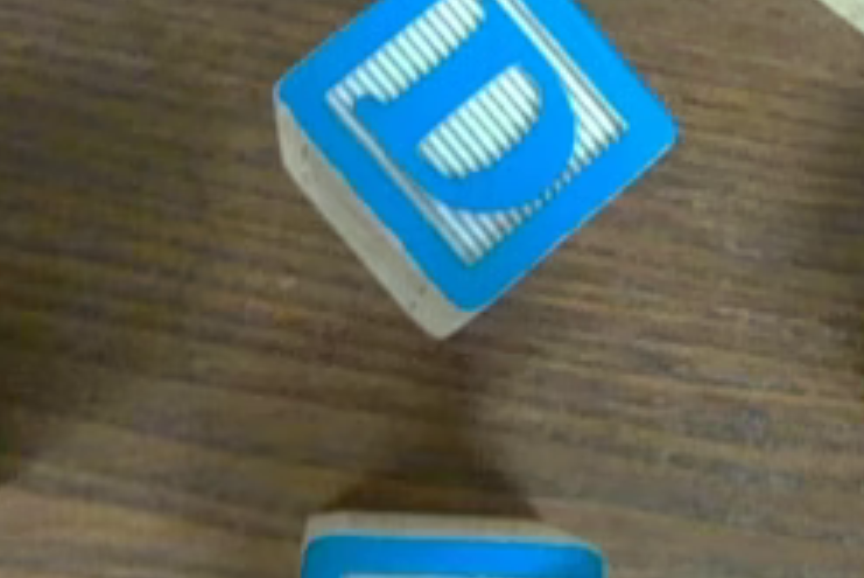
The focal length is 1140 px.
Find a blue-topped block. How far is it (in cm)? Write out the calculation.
Pixel: (473, 120)
Opposite edges: (368, 11), (559, 239)
Apparent size = sqrt((559 - 368)^2 + (239 - 11)^2) = 297 px
True size: about 3.0 cm
Distance from the camera = focal length * true size / apparent size = 1140 * 3.0 / 297 = 11.5 cm
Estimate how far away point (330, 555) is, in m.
0.111
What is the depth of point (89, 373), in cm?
13.9
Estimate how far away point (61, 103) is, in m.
0.140
